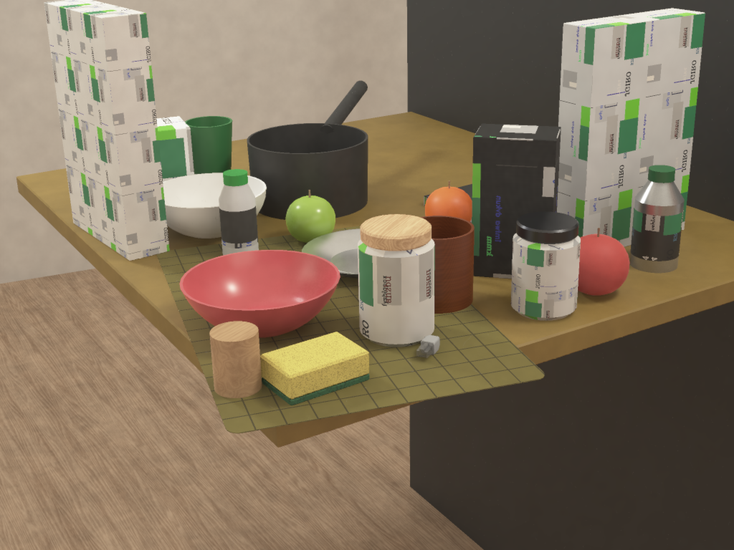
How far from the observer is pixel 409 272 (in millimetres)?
1026

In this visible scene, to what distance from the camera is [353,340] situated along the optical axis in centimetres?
107.8

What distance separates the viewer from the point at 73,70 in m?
1.302

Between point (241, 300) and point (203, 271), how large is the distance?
53 mm

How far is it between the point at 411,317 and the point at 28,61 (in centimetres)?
262.1

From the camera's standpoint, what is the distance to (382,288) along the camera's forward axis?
1034 mm

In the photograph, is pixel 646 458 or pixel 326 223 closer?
pixel 326 223

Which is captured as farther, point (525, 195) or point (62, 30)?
point (62, 30)

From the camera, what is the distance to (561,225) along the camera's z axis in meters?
1.089

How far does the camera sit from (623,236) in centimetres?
130.6

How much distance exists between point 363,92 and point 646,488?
0.770m

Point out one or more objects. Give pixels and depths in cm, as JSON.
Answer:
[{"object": "jar", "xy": [545, 266], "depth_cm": 108.5}, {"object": "plug", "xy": [428, 346], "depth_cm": 103.6}]

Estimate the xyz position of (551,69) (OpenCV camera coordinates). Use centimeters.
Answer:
(28.9, -32.2, 164.1)

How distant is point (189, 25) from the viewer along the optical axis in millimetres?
3469

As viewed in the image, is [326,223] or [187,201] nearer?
[326,223]

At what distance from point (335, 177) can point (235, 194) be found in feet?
0.625

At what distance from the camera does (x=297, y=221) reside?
1317 millimetres

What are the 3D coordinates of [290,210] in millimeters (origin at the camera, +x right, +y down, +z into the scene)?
(-97, -82, 1328)
